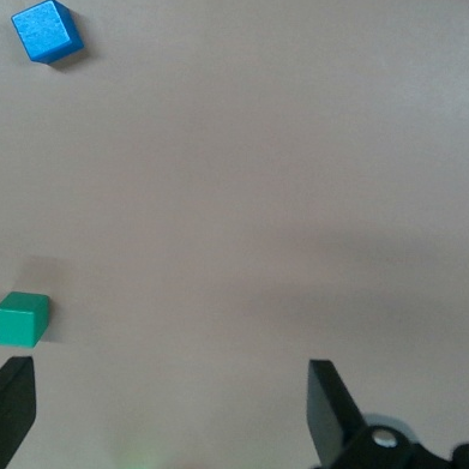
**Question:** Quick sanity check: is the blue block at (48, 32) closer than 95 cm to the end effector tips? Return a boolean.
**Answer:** true

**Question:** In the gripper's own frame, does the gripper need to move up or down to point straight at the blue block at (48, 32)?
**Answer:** up

